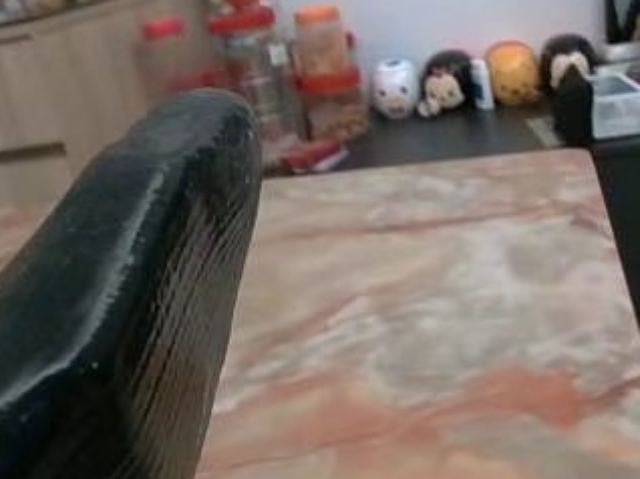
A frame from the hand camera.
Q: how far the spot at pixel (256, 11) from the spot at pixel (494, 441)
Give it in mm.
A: Approximately 1082mm
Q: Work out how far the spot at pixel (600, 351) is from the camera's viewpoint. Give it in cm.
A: Approximately 39.9cm
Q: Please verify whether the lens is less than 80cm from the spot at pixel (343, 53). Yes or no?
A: No
